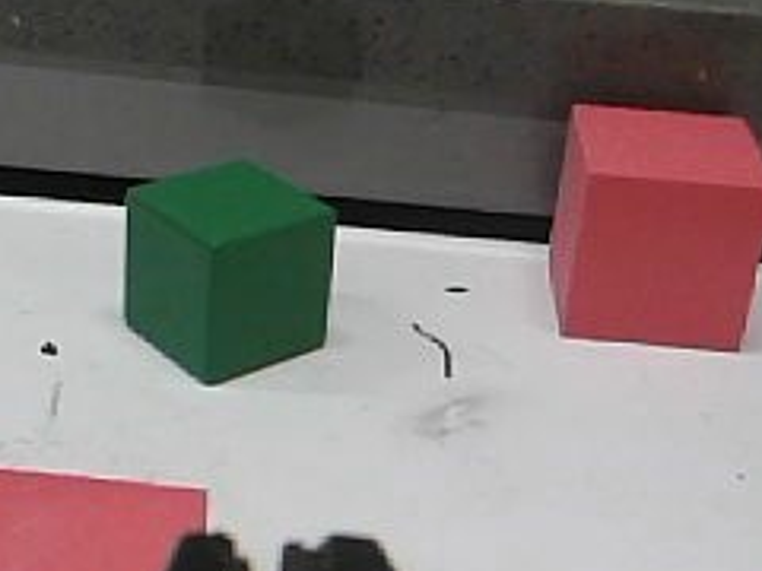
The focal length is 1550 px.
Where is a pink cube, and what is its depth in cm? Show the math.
Position in the image: (668, 191)
Edges: (653, 341), (673, 113)
Apparent span = √((673 - 653)² + (341 - 113)²) = 229 px
Physical span ≈ 7.9 cm
Depth = focal length × physical span / apparent span = 1550 × 7.9 / 229 = 53.5 cm
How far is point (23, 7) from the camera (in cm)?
56.2
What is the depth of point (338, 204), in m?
0.588
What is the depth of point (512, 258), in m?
0.569
